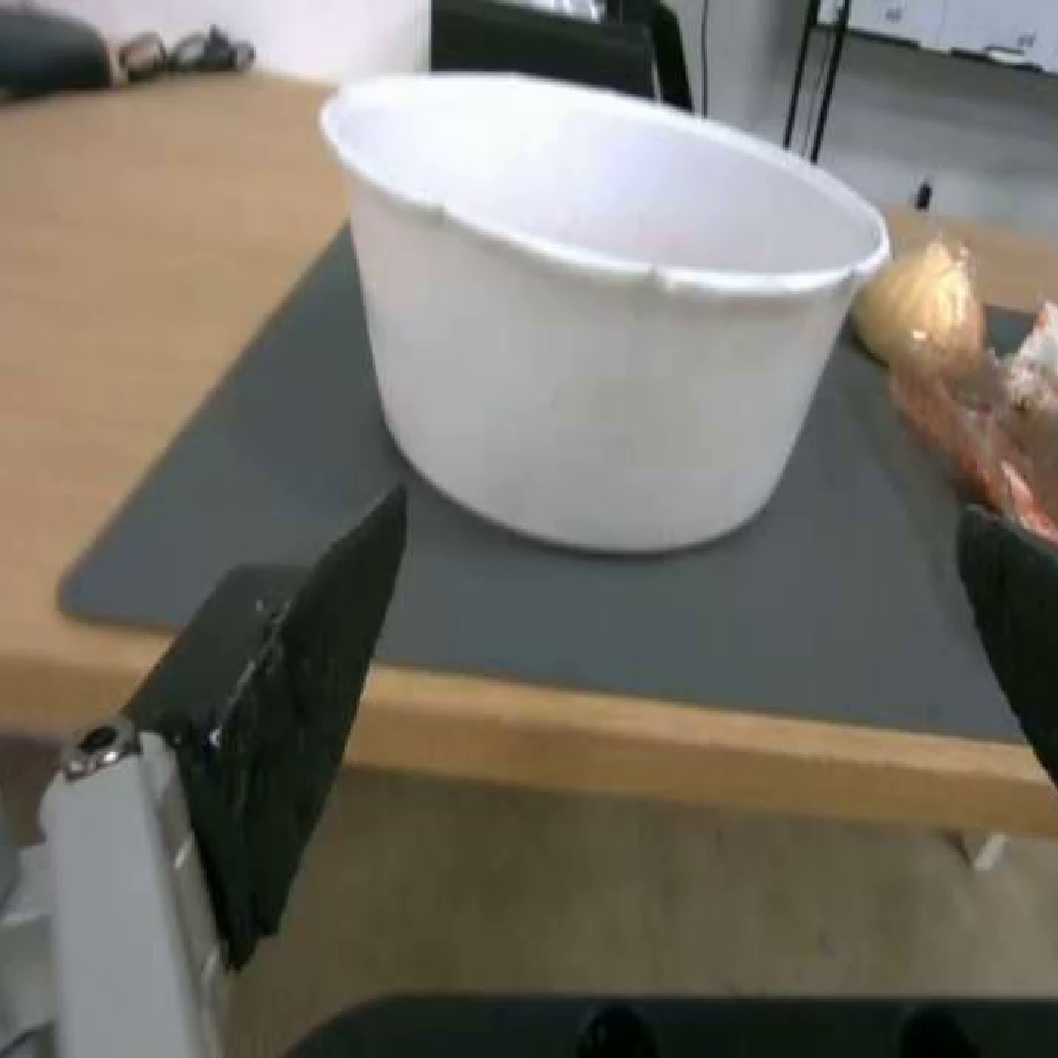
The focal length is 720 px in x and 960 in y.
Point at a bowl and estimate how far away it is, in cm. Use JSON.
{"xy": [595, 366], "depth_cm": 23.6}
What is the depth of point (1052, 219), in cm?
300.0
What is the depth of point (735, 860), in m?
1.160
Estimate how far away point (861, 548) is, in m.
0.317
